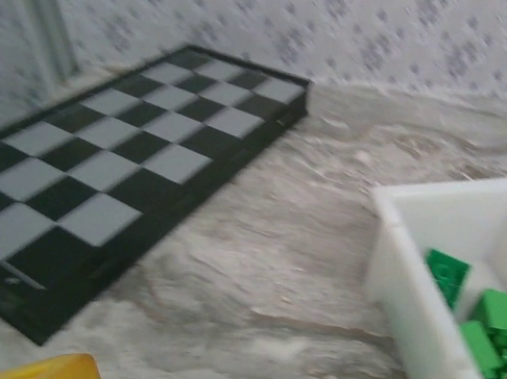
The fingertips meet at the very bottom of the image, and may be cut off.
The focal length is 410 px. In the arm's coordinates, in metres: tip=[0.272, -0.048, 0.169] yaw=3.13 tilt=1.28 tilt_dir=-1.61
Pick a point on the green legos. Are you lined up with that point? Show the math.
Green legos: pixel (489, 322)
Going straight down, the gripper lands: below the image
Error right in the image ≈ 0.128 m
Error up in the image ≈ 0.100 m
Image right, in the arm's axes = (cos(yaw), sin(yaw)) = (cos(3.13), sin(3.13)) = (-1.000, 0.012)
Image up, in the arm's axes = (-sin(yaw), cos(yaw)) = (-0.012, -1.000)
Move = error right × image right + error up × image up = 0.128 × (-1.000, 0.012) + 0.100 × (-0.012, -1.000) = (-0.129, -0.098) m
New position = tip + move = (0.272, -0.048) + (-0.129, -0.098) = (0.143, -0.146) m
Length of the move = √((-0.129)² + (-0.098)²) = 0.162 m
Lined up (within 0.02 m)? 0.162 ≥ 0.02, so no
